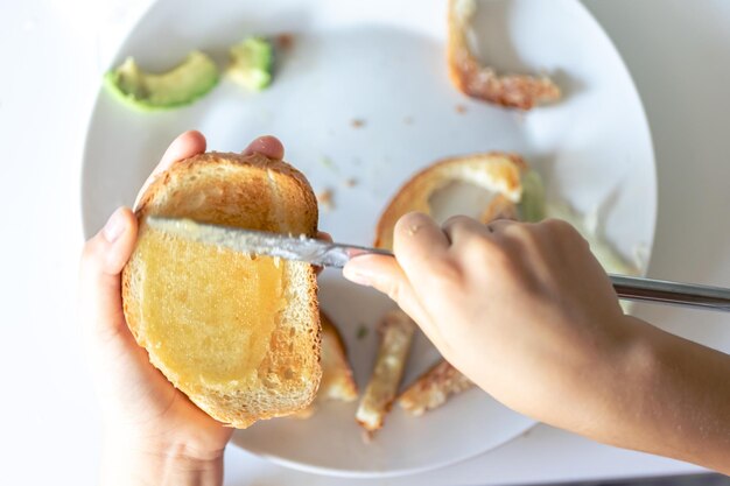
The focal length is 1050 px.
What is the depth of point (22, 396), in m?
0.535
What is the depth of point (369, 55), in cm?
55.3
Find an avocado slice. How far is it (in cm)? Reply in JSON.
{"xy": [163, 83], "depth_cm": 53.0}
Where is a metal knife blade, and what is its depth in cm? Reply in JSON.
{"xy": [261, 241], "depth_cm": 41.4}
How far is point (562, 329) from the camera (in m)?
0.383
